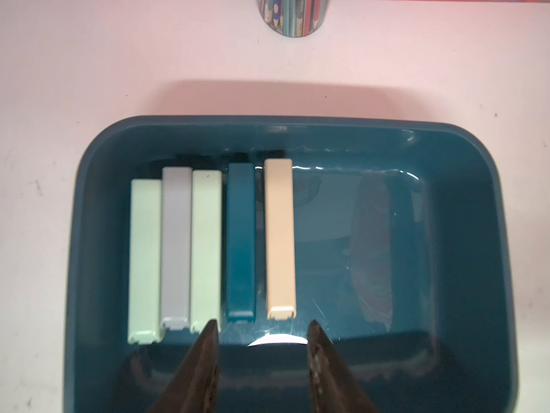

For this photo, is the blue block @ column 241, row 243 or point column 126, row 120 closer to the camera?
That's point column 126, row 120.
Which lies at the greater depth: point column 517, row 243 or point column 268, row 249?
Point column 517, row 243.
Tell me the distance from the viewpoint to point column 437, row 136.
Somewhere near 21.5 cm.
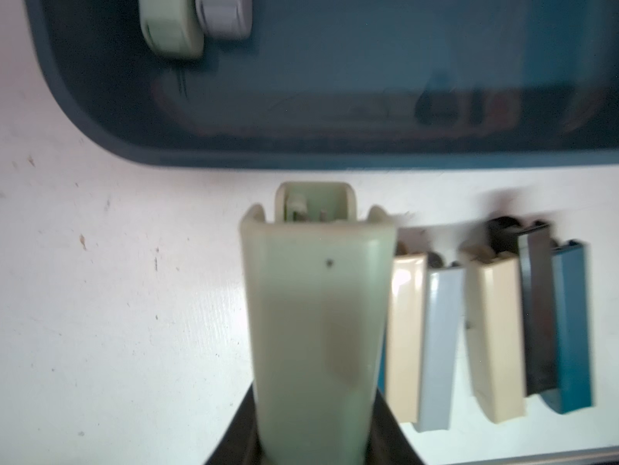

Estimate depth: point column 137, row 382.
Roughly 22.1 cm.
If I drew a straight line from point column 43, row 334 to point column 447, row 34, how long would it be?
About 37.4 cm.
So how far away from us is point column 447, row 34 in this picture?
Around 18.0 cm.
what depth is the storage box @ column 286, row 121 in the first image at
About 19.4 cm.
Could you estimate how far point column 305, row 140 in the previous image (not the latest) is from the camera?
The camera is 21.7 cm from point column 305, row 140 in the previous image (not the latest).
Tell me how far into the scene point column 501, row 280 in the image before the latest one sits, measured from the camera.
21.9 cm or so.
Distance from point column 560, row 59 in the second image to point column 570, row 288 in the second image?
~15.6 cm
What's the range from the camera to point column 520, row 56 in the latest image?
I'd estimate 18.5 cm.
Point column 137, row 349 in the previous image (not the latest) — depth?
The depth is 22.3 cm.
